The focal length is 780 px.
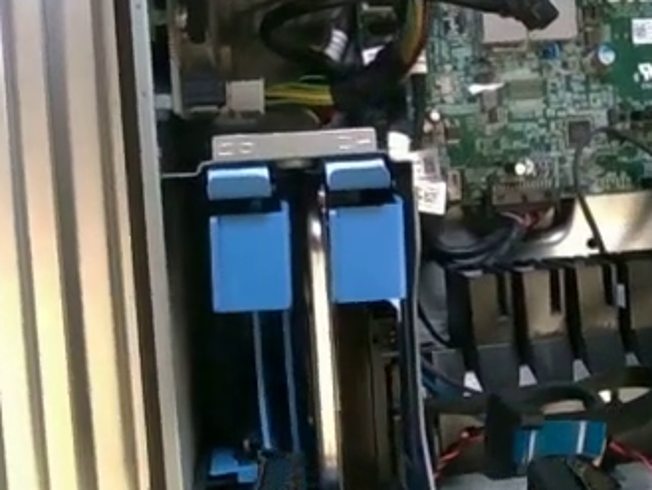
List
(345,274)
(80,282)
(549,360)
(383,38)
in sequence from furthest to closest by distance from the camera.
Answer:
(80,282), (383,38), (549,360), (345,274)

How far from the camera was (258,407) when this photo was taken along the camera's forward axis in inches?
9.74

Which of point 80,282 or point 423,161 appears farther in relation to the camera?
point 80,282

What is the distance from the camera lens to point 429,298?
0.370 meters

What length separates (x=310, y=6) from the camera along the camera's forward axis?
262 mm

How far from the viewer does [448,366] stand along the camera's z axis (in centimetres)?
28.4

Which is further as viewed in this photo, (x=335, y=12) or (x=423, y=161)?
(x=335, y=12)

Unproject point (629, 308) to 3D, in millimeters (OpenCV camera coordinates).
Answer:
(114, 24, 291)

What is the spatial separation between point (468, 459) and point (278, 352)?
0.088 m

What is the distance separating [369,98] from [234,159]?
0.089 m

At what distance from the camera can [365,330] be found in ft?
0.732

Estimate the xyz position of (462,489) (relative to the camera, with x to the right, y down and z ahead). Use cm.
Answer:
(4.8, 8.4, 27.5)

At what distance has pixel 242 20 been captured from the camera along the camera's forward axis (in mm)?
308

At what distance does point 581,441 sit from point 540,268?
12.1cm

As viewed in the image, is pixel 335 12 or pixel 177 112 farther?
pixel 335 12

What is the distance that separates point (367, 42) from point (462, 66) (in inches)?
1.81

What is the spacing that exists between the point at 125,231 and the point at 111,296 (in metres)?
0.031

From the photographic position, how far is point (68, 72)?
1.175 ft

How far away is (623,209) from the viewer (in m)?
0.383

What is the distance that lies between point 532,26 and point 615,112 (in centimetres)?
9.9

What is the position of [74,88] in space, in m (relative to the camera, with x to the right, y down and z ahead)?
(-0.116, -0.073, 0.359)

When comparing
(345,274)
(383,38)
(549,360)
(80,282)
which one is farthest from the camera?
(80,282)

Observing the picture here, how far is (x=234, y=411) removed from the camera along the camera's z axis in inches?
10.18
